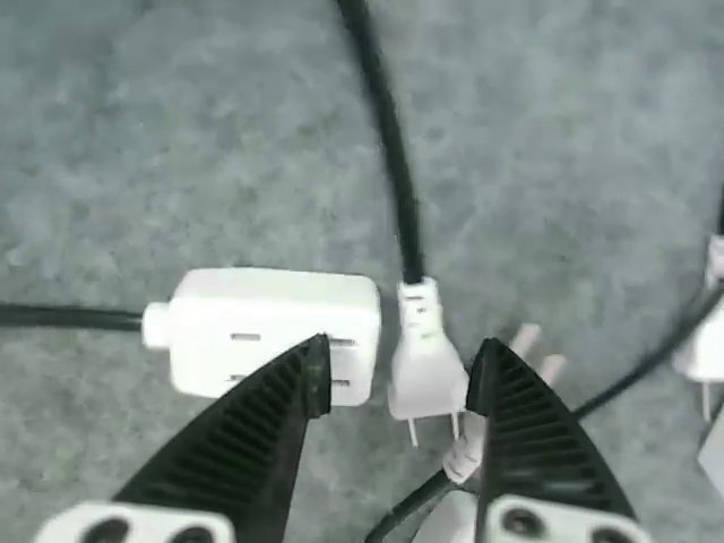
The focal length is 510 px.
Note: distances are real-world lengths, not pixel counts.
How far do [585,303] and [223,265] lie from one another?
0.108 meters

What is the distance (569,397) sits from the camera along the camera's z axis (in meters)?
0.174

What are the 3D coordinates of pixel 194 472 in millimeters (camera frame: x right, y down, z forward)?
(-27, 34, 85)

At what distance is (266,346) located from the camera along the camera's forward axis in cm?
13.5

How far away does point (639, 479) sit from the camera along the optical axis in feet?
0.638

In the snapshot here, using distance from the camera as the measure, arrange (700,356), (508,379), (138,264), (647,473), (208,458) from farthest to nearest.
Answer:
(647,473) > (700,356) > (138,264) > (508,379) > (208,458)

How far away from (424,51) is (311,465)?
5.19 inches

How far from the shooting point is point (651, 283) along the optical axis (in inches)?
6.19

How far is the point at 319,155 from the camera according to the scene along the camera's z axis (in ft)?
0.423

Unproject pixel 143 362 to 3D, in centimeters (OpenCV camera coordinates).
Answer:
(-6.1, 2.7, 14.8)

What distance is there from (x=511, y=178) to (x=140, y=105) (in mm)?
94

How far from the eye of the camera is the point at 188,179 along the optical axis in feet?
0.418

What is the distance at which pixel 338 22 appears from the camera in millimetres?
116

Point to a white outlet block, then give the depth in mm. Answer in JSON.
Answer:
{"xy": [272, 328], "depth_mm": 133}

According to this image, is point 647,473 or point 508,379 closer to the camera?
point 508,379

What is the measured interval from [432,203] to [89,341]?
102 millimetres

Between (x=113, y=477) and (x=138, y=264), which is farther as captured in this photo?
(x=113, y=477)

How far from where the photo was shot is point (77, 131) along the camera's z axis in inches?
4.72

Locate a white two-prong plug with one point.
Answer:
(425, 367)
